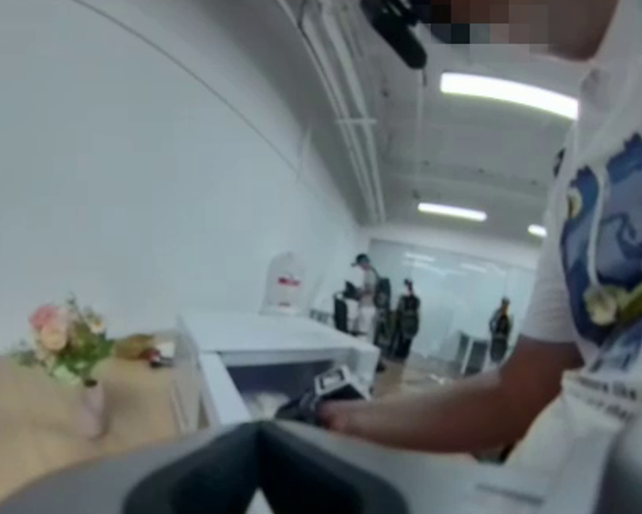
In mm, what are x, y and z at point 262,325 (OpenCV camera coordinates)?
(-140, 166, 548)

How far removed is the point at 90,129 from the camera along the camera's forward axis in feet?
1.896

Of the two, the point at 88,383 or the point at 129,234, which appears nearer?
the point at 88,383

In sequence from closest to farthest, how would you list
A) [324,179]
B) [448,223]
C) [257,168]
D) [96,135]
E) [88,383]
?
[88,383] < [96,135] < [257,168] < [324,179] < [448,223]

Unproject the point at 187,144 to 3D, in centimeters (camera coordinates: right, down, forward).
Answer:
(-63.7, -60.3, 105.2)

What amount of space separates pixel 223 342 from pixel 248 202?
4.633 ft

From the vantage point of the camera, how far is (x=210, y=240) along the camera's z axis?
1.279 meters

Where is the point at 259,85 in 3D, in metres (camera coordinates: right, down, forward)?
(-0.383, -1.313, 1.614)

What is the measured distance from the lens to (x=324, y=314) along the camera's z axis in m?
3.369

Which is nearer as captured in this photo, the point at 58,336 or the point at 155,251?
the point at 58,336

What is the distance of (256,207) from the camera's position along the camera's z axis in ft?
5.644

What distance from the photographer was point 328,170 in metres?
3.234

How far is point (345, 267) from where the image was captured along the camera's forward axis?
496.9 centimetres

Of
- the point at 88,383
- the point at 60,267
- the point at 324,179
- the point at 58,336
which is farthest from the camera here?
the point at 324,179

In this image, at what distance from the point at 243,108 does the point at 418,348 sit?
506.8 cm

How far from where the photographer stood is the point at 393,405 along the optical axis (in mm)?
312

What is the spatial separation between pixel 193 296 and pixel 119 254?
505 mm

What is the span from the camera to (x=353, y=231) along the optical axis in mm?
5193

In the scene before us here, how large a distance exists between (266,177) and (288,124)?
2.232 feet

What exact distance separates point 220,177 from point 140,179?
539 millimetres

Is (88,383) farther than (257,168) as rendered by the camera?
No

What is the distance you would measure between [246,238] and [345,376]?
140.6cm

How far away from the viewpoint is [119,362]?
52.7 centimetres
